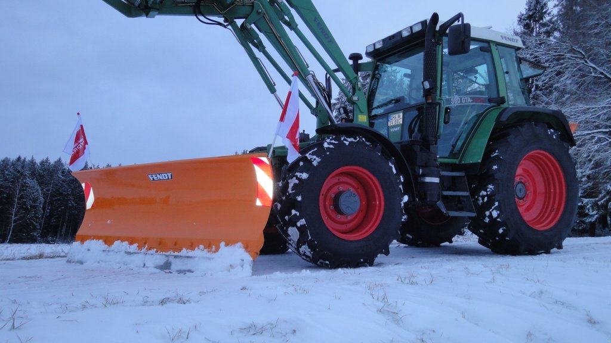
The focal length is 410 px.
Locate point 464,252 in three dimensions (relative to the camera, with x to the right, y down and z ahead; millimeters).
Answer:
(2149, 1101, 5594)

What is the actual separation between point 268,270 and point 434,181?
1.94m

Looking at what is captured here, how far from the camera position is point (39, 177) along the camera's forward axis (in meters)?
43.4

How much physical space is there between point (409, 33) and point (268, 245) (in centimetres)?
320

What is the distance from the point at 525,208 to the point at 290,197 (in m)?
3.44

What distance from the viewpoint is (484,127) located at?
4914 millimetres

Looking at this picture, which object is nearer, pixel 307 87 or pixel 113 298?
pixel 113 298

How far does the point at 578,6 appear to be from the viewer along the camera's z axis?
52.0 ft

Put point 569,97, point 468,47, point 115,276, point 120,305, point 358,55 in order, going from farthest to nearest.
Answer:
1. point 569,97
2. point 358,55
3. point 468,47
4. point 115,276
5. point 120,305

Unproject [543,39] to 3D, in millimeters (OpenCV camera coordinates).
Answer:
(9053, -5032, 15758)

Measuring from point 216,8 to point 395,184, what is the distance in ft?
8.50

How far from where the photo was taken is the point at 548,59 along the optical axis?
15.8m

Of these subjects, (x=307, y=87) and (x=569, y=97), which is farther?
(x=569, y=97)

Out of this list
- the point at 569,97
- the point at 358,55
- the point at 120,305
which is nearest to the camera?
the point at 120,305

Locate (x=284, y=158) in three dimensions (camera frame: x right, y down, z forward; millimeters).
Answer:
(-235, -146, 4719)

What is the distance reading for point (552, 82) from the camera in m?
16.1

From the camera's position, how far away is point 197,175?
392cm

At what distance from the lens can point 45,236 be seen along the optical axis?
41156mm

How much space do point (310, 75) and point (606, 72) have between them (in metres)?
15.4

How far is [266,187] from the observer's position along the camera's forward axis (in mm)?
3568

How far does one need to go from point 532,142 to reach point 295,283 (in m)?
3.82

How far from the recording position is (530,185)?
5.36m

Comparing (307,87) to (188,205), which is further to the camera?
(307,87)
